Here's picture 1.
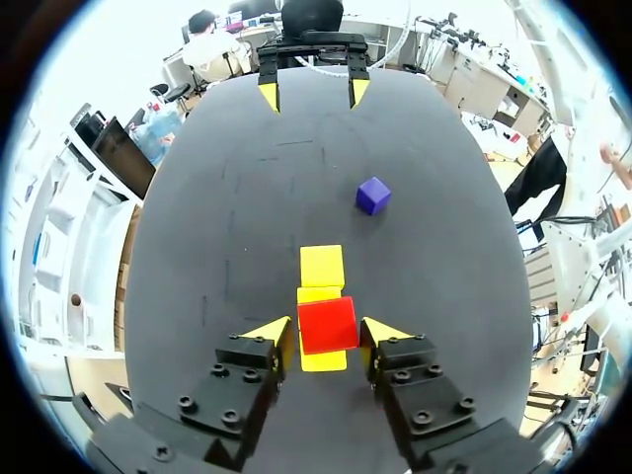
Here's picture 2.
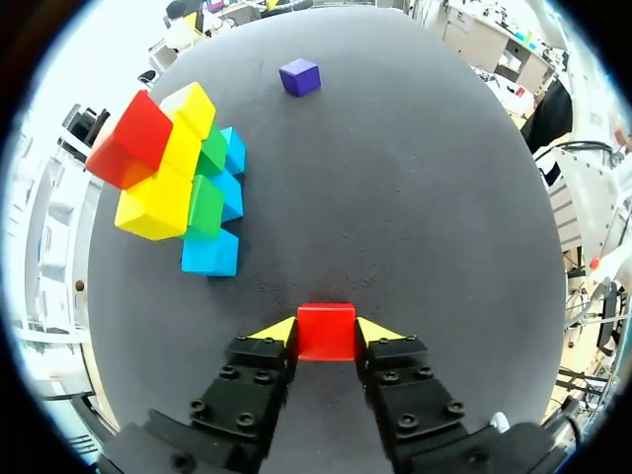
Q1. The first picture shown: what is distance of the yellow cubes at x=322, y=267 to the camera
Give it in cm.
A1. about 14.8 centimetres

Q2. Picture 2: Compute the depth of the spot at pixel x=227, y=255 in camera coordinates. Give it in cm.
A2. about 13.2 centimetres

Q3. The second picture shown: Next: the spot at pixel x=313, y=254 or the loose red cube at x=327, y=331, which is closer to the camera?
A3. the loose red cube at x=327, y=331

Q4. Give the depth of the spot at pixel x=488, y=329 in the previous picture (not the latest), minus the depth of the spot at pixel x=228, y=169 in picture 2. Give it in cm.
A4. 5.7 centimetres

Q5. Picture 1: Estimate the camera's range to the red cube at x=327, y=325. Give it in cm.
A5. about 10.9 centimetres

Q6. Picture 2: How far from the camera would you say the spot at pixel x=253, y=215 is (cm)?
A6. about 15.4 centimetres

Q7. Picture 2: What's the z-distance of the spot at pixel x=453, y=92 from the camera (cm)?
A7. about 17.2 centimetres

